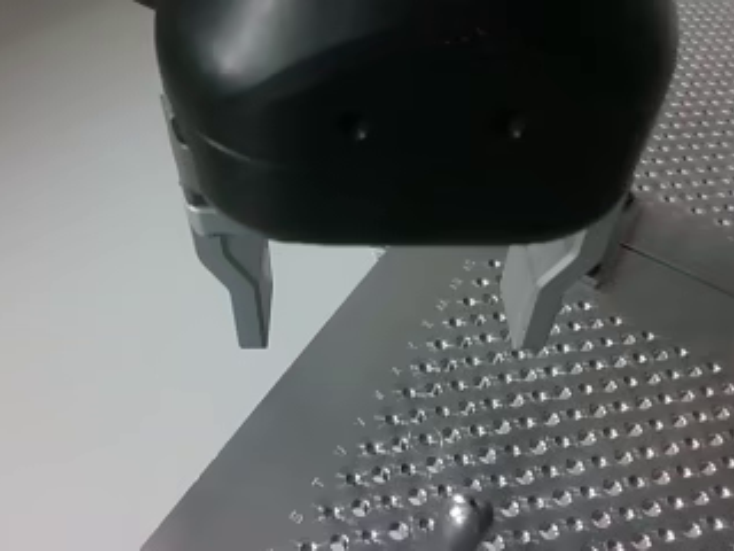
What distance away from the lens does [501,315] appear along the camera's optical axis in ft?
1.388

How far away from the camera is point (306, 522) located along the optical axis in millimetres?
318

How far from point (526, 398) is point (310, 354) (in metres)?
0.120

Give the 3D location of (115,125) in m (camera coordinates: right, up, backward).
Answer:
(-0.187, 0.112, -0.517)

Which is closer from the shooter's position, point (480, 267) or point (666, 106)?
point (480, 267)

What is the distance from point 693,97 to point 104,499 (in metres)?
0.573

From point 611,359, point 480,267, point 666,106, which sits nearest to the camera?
point 611,359

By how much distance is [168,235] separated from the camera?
0.444 meters

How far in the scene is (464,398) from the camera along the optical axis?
377 mm

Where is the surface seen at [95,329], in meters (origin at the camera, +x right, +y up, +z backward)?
(-0.151, -0.030, -0.382)

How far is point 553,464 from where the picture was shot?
357 millimetres

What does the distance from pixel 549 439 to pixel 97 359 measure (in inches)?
9.58

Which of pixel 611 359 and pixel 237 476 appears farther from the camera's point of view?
pixel 611 359

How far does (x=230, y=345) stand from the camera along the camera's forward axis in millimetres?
388

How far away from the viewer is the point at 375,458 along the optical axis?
1.131ft

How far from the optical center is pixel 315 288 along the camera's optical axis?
432 millimetres

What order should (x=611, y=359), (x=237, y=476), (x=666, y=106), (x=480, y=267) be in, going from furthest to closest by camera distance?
(x=666, y=106) → (x=480, y=267) → (x=611, y=359) → (x=237, y=476)

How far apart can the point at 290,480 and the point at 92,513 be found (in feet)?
0.296

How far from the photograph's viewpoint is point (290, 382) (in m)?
0.369

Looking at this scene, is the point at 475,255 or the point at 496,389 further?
the point at 475,255

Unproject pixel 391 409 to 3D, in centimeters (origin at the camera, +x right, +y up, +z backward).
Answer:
(1.3, -7.1, -36.5)

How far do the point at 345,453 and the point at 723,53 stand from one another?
57.5 cm

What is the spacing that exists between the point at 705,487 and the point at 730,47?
0.506 meters
